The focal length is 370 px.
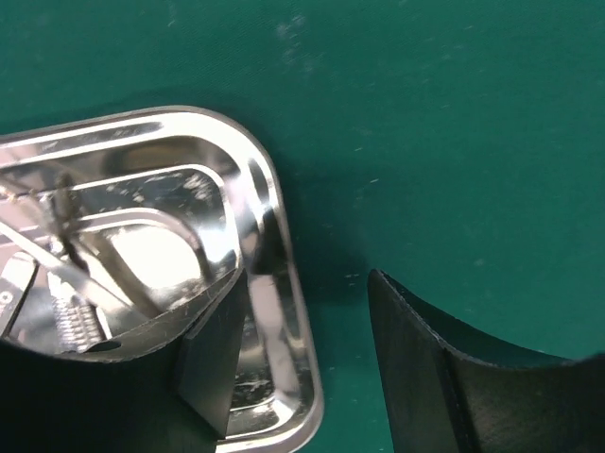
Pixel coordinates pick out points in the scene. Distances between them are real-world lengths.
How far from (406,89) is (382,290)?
7.4 centimetres

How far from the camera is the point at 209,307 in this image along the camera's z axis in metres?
0.101

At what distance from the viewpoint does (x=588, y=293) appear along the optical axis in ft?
0.552

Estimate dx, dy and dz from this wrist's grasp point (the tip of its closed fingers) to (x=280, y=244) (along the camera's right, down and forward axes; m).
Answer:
(-0.011, -0.013, 0.001)

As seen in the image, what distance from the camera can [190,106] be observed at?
5.28 inches

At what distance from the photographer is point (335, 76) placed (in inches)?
5.28

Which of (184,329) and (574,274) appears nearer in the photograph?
(184,329)

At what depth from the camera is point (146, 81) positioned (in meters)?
0.131

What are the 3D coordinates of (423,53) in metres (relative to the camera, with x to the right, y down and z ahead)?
(0.041, -0.065, 0.133)

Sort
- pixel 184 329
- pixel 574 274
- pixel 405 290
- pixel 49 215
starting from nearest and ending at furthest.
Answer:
pixel 184 329 → pixel 405 290 → pixel 49 215 → pixel 574 274

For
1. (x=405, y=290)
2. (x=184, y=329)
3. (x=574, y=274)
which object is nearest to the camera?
(x=184, y=329)

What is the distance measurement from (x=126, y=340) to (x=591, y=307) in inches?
7.63

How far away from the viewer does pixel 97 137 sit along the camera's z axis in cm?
13.5

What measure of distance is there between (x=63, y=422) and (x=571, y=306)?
197 mm

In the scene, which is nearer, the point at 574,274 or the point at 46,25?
the point at 46,25

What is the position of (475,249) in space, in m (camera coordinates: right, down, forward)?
(0.071, 0.007, 0.159)

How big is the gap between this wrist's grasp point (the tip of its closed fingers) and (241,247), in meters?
0.029

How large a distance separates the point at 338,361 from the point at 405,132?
0.107 metres

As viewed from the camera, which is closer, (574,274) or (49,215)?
(49,215)

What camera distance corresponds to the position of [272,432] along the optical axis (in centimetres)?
18.4

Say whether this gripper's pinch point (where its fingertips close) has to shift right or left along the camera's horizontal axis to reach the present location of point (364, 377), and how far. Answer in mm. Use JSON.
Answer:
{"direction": "right", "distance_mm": 27}

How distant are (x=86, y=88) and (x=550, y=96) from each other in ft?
0.562

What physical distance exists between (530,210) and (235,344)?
0.130 meters

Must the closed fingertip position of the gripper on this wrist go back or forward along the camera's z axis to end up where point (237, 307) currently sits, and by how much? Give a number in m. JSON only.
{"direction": "back", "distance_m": 0.020}

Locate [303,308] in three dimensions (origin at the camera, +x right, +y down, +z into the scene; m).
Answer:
(-0.003, 0.033, 0.163)

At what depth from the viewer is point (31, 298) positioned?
15.5 cm

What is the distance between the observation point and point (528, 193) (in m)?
0.152
